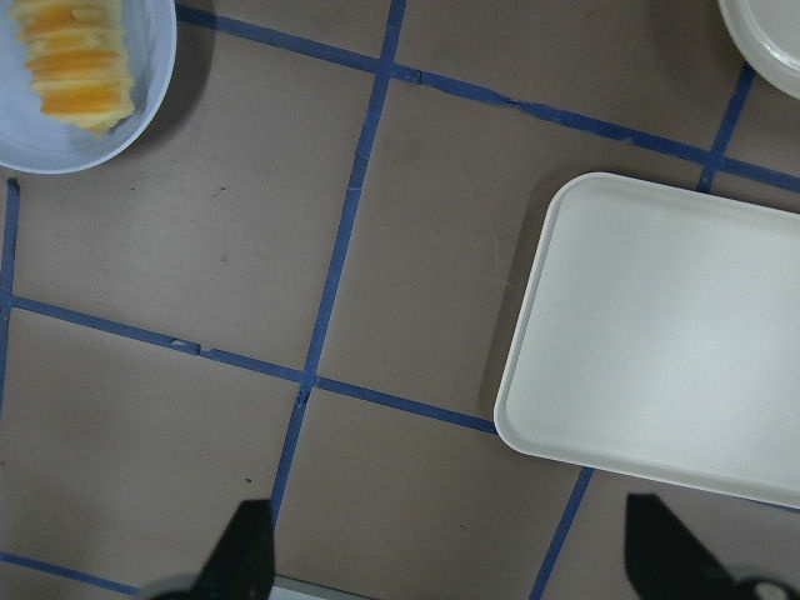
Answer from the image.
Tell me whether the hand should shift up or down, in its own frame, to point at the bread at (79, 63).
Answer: up
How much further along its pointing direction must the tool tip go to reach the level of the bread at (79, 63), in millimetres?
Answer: 224 millimetres
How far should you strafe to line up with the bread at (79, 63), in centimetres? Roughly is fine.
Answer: left 22 centimetres
